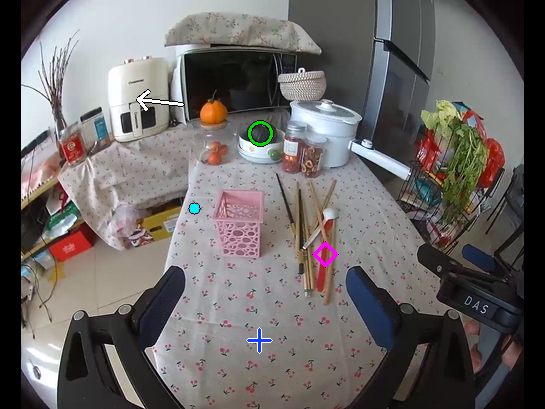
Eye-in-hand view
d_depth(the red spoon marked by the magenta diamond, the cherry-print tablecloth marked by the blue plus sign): 11.6cm
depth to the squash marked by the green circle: 54.8cm
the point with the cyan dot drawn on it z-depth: 42.9cm
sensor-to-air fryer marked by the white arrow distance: 44.5cm
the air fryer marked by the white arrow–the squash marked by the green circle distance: 43.0cm
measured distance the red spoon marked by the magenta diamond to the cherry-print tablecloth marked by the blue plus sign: 19.6cm
